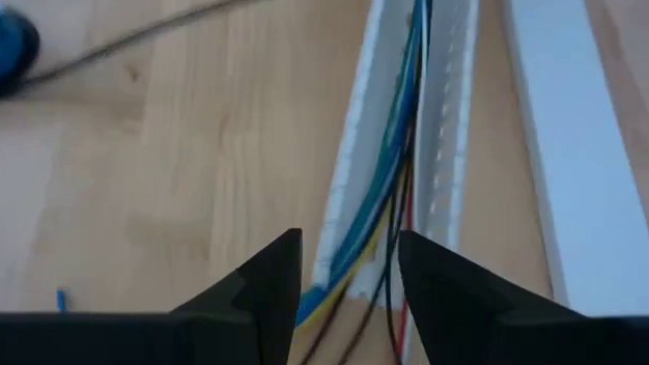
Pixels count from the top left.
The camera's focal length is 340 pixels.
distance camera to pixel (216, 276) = 6.6 inches.
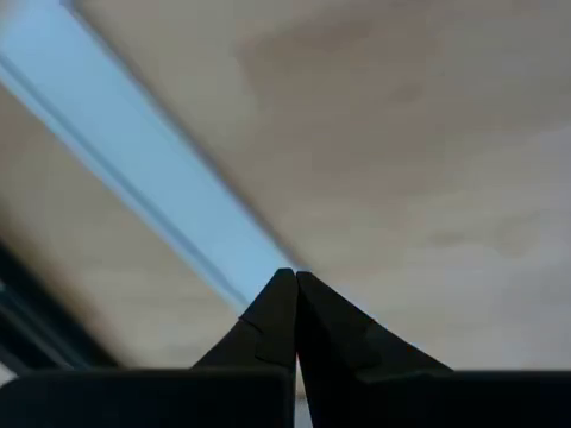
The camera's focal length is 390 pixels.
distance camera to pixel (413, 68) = 6.7 inches.
